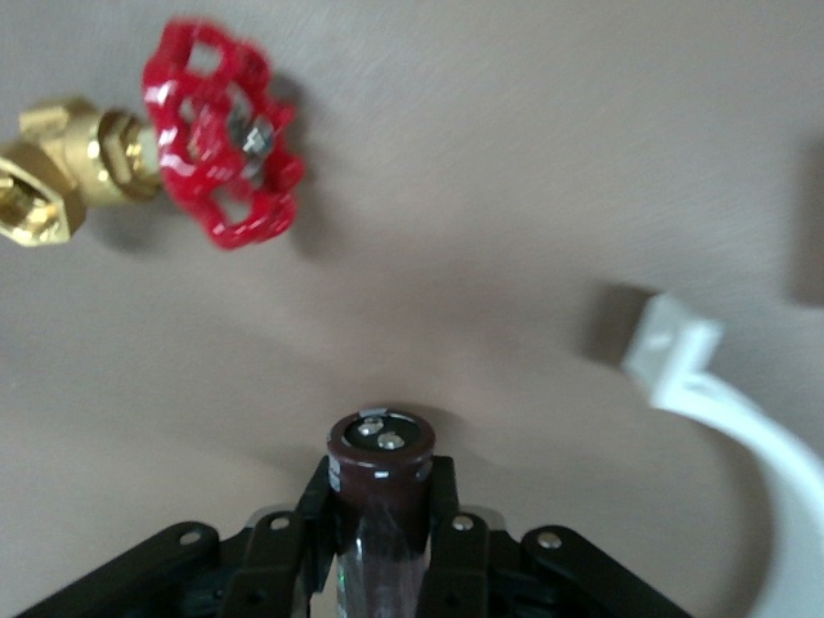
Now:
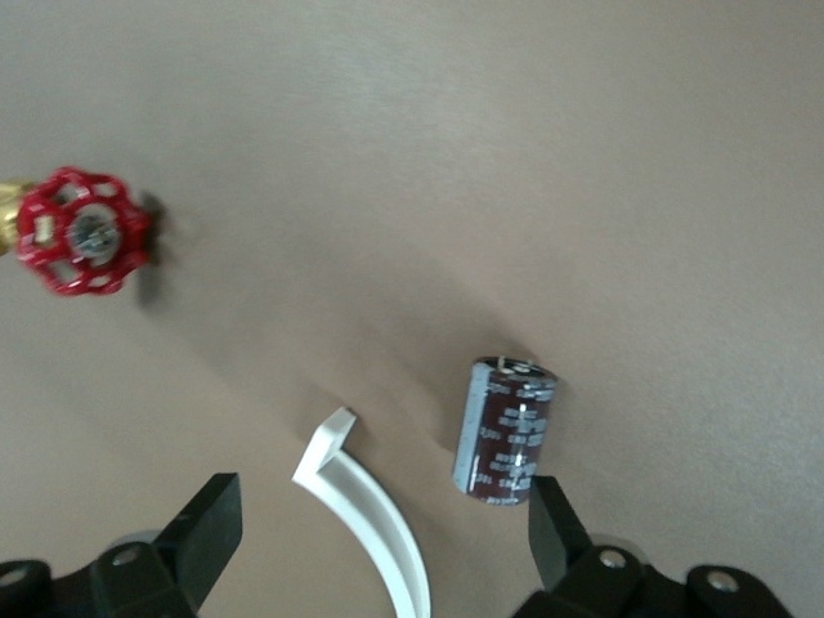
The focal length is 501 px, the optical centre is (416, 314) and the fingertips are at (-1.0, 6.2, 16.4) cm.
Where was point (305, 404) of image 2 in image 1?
[596, 314]
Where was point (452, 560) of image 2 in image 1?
out of view
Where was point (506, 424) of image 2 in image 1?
out of view
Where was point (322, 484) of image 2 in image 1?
[701, 400]
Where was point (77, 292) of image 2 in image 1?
[242, 240]
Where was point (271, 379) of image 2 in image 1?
[537, 295]
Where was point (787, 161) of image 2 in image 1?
out of view
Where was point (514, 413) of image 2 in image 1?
out of view
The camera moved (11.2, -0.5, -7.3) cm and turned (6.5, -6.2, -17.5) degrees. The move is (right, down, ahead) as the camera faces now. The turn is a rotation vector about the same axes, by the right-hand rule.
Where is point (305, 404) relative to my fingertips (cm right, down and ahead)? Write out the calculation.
In image 1: (596, 314)
Lens distortion: small
Without the rotation = (596, 314) rotated by (-6.5, 6.2, 17.5) degrees = (644, 438)
Shift in x = 644 − 305 = 339 px
Pixels from centre = 644 − 416 = 228 px
Depth = (focal length × move right − pixels from centre × move ahead) ÷ shift = (501 × 11.2 − 228 × (-7.3)) ÷ 339 = (5611.2 − (-1664.4)) ÷ 339 = 7275.6 ÷ 339 = 21.5 cm
Right of the camera = (x − centre x) × depth ÷ focal length = (305 − 416) × 21.5 ÷ 501 = -4.8 cm
Down from the camera = (y − centre y) × depth ÷ focal length = (404 − 314) × 21.5 ÷ 501 = 3.9 cm
Offset = (right, down, depth) − fingertips = (-4.8, 3.9, 21.5) − (-1.0, 6.2, 16.4) = (-3.8, -2.3, 5.1) cm
Between the fingers? no
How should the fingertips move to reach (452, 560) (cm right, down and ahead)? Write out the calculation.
In image 1: out of view, so can't triangulate
Estimated depth ≈ 21.0 cm
Right of the camera = (x − centre x) × depth ÷ focal length = (452 − 416) × 21.0 ÷ 501 = 1.5 cm
Down from the camera = (y − centre y) × depth ÷ focal length = (560 − 314) × 21.0 ÷ 501 = 10.3 cm
Offset = (right, down, depth) − fingertips = (1.5, 10.3, 21.0) − (-1.0, 6.2, 16.4) = (2.5, 4.1, 4.6) cm
Between the fingers? no
